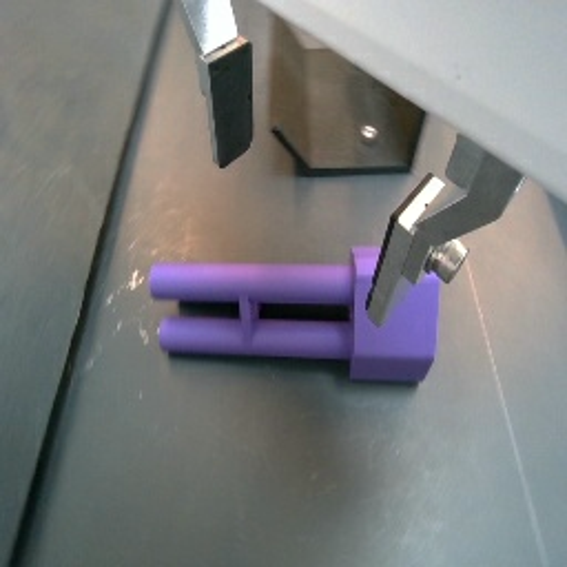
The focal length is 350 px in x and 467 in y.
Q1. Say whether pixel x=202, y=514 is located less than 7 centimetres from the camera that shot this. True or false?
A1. false

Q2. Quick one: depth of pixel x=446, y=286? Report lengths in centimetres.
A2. ~22.0 centimetres

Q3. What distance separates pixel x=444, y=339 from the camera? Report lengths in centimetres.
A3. ~20.6 centimetres

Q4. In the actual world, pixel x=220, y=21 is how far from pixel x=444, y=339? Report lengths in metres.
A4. ~0.174 metres

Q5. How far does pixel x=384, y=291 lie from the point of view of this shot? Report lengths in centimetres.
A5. ~12.4 centimetres

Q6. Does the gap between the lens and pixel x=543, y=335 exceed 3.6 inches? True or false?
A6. true

